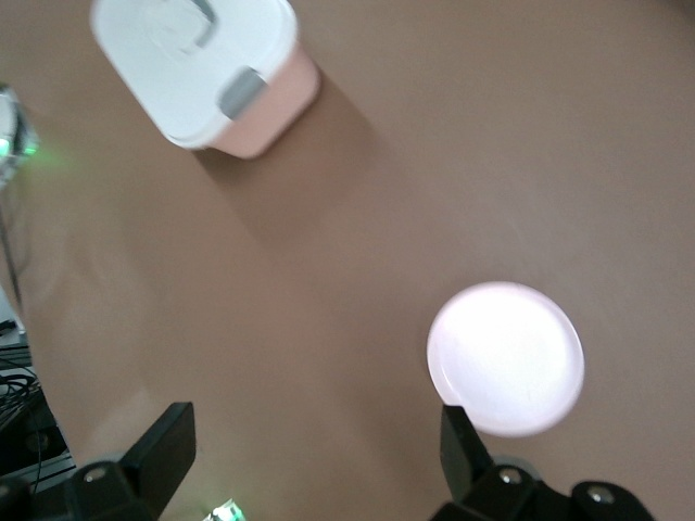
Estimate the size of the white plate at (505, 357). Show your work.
True size: about 18.5 cm
Edges: (428, 359), (582, 359)
Size in pixels = 582 - 428 = 154 px
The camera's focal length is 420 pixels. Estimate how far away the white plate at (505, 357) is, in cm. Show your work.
Distance = focal length * true size / size in pixels = 420 * 18.5 / 154 = 50.5 cm
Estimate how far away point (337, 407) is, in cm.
61.4
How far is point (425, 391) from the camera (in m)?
0.573
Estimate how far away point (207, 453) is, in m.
0.683
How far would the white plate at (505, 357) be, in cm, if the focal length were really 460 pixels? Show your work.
Distance = focal length * true size / size in pixels = 460 * 18.5 / 154 = 55.3 cm
